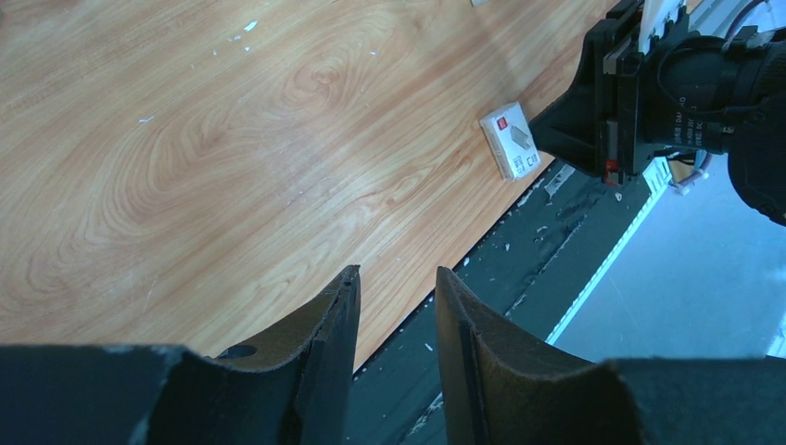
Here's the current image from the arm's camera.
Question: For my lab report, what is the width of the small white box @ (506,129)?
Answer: About 3.4 cm.

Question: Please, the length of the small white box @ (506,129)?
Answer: About 5.8 cm.

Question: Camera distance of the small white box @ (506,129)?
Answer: About 30.9 cm.

